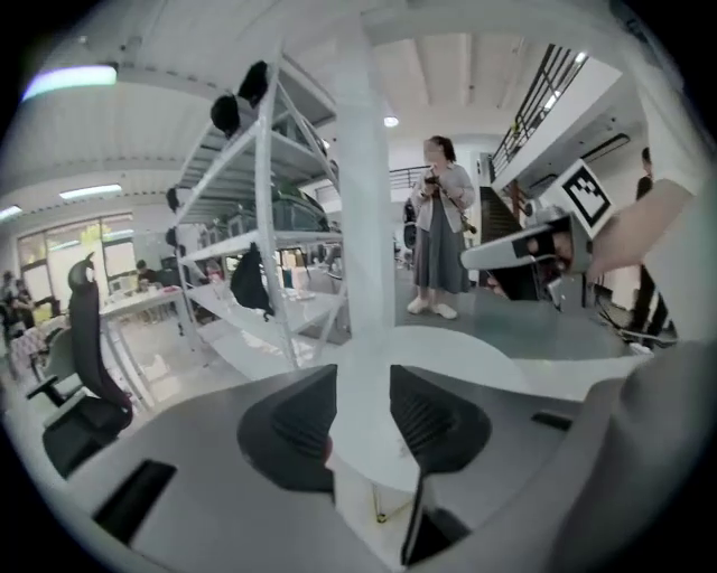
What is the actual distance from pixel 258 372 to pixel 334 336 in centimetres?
65.5

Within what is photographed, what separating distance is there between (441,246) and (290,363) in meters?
1.273

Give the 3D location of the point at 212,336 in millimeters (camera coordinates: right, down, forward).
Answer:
(-1591, 547, 1425)

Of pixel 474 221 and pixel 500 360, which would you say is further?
pixel 474 221

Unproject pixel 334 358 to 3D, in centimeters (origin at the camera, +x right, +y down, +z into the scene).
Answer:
(-7.3, 20.3, 44.1)

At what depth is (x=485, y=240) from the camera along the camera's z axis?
2.014 m

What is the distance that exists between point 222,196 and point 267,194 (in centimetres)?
94.9

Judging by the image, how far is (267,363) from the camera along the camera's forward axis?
1109mm

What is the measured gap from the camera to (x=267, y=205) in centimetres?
49.4

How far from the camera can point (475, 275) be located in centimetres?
213.7

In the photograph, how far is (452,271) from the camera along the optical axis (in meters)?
1.220

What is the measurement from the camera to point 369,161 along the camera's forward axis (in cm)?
72.0

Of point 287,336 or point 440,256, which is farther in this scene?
point 440,256

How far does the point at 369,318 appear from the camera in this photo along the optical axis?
3.075 ft

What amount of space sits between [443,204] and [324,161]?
92.8 centimetres

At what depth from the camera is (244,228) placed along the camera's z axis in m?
0.802

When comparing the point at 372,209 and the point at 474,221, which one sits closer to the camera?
the point at 372,209

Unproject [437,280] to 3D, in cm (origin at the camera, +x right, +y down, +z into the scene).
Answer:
(60.9, -4.0, 127.6)

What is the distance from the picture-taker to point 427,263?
1.332m

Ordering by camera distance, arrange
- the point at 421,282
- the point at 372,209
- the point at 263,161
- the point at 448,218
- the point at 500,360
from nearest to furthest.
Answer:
1. the point at 500,360
2. the point at 263,161
3. the point at 372,209
4. the point at 448,218
5. the point at 421,282

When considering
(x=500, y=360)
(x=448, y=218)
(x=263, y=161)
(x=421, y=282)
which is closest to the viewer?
(x=500, y=360)

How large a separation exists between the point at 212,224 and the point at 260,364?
107.2 cm

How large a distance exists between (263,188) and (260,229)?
5.56 inches
